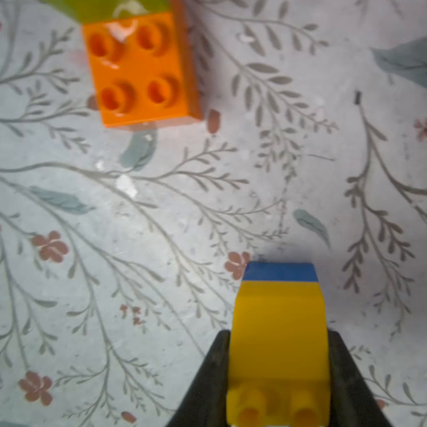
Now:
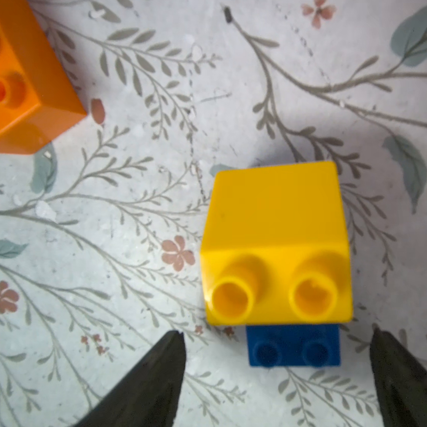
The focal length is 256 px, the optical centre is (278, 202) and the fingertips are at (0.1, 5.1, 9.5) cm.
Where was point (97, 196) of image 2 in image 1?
[184, 192]
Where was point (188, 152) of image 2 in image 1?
[281, 190]
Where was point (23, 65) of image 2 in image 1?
[183, 74]
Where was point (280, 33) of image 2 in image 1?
[391, 131]
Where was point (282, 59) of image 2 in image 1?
[384, 151]
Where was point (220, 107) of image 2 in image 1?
[322, 166]
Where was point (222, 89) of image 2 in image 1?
[329, 153]
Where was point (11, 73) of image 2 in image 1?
[170, 77]
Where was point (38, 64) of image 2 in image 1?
[187, 70]
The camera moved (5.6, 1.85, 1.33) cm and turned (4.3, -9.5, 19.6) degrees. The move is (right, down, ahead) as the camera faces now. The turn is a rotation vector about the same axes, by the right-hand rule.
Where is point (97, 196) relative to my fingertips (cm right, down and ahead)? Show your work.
Same point in image 1: (184, 192)
Lens distortion: small
Without the rotation = (184, 192) rotated by (-4.3, 9.5, -19.6) degrees = (234, 235)
Disparity in x = 234 - 97 = 137 px
Pixels from centre = 234 - 278 = -44 px
Depth = (focal length · move right - pixels from centre · move ahead) / disparity = (256 · 5.6 - (-44) · 1.33) / 137 = (1433.6 - (-58.52)) / 137 = 1492.12 / 137 = 10.9 cm
Right of the camera = (x - centre x) · depth / focal length = (97 - 278) · 10.9 / 256 = -7.7 cm
Down from the camera = (y - centre y) · depth / focal length = (196 - 202) · 10.9 / 256 = -0.3 cm
From the fingertips = (right, down, depth) - fingertips = (-7.7, -0.3, 10.9) - (0.1, 5.1, 9.5) = (-7.8, -5.4, 1.4) cm
If I closed now, would that point be between the fingertips? no
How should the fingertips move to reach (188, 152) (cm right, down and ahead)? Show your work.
Same point in image 1: (281, 190)
Lens distortion: small
Without the rotation = (281, 190) rotated by (-4.3, 9.5, -19.6) degrees = (322, 201)
Disparity in x = 322 - 188 = 134 px
Pixels from centre = 322 - 278 = 44 px
Depth = (focal length · move right - pixels from centre · move ahead) / disparity = (256 · 5.6 - 44 · 1.33) / 134 = (1433.6 - 58.52) / 134 = 1375.08 / 134 = 10.3 cm
Right of the camera = (x - centre x) · depth / focal length = (188 - 278) · 10.3 / 256 = -3.6 cm
Down from the camera = (y - centre y) · depth / focal length = (152 - 202) · 10.3 / 256 = -2.0 cm
From the fingertips = (right, down, depth) - fingertips = (-3.6, -2.0, 10.3) - (0.1, 5.1, 9.5) = (-3.7, -7.1, 0.8) cm
If I closed now, would that point be between the fingertips? no
